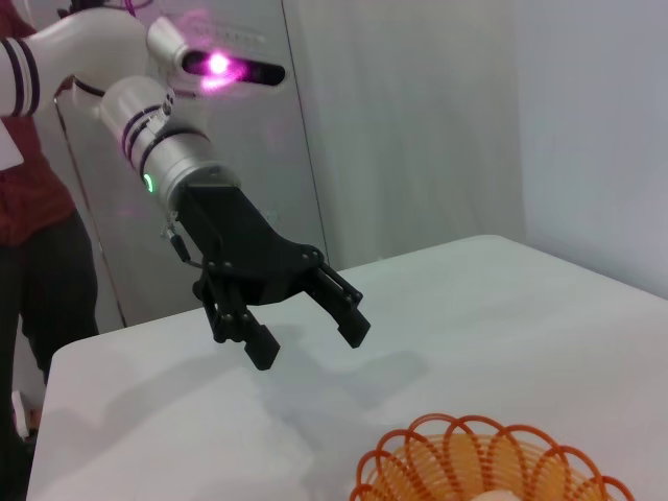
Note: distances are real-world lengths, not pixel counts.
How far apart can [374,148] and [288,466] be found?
3.551 feet

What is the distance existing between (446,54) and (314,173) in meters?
0.917

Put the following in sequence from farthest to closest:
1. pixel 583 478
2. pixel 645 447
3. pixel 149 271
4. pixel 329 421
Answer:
pixel 149 271 → pixel 329 421 → pixel 645 447 → pixel 583 478

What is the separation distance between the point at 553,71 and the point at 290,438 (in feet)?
1.736

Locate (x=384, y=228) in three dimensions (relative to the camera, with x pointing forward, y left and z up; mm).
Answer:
(1529, -106, 59)

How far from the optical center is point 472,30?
1.014 m

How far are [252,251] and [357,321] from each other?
90mm

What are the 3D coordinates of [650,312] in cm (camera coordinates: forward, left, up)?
(64.0, -31.1, -6.0)

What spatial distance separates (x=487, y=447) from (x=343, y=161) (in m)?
1.346

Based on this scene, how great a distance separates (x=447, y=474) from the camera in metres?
0.399

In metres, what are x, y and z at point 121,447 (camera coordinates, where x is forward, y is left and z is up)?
(0.537, 0.185, -0.164)

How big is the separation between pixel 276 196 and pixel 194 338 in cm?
136.8

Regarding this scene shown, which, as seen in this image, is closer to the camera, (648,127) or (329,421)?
(329,421)

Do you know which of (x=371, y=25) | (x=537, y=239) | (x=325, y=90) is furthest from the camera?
(x=325, y=90)

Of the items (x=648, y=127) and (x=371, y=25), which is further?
(x=371, y=25)

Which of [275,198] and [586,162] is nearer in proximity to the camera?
[586,162]

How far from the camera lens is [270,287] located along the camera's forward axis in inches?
16.78

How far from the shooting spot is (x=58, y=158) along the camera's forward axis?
1875mm

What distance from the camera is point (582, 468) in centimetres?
43.9

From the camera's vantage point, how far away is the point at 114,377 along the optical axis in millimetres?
657

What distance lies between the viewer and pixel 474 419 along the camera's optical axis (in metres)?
0.409

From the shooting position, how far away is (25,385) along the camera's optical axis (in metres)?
1.871

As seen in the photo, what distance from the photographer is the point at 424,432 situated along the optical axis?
0.500 metres
